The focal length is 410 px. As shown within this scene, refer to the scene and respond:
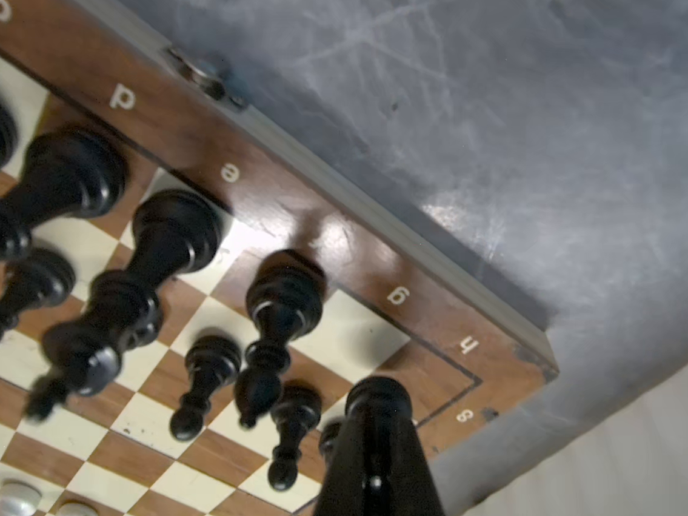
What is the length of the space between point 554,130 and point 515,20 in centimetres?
2.7

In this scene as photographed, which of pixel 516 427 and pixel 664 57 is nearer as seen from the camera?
pixel 664 57

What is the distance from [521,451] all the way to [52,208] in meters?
0.173

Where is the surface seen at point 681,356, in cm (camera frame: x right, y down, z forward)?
(11.2, 3.0, 13.0)

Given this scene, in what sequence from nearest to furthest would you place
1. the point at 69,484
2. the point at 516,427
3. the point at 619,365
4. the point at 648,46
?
the point at 648,46, the point at 619,365, the point at 516,427, the point at 69,484

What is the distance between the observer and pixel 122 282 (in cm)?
8.0

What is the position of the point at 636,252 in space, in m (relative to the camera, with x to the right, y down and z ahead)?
(0.083, -0.002, 0.110)

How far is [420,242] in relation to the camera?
0.112m

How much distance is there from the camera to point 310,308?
10.6 centimetres

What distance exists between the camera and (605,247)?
0.110 m

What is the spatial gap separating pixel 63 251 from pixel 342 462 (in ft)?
0.287

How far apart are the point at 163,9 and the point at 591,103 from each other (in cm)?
10.1

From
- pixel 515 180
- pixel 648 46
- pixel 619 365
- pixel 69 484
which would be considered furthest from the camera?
pixel 69 484

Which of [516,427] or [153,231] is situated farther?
[516,427]

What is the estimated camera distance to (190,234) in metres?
0.096

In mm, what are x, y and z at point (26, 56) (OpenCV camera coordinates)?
(-65, -39, 85)

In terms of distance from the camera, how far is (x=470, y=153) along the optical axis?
0.099m

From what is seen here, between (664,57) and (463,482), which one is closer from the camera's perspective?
(664,57)

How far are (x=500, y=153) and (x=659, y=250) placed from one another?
0.056 m

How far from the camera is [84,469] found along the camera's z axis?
17.6 cm

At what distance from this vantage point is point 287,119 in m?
0.100

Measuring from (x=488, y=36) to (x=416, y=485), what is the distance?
8.5 centimetres

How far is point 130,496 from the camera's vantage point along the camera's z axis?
184 millimetres
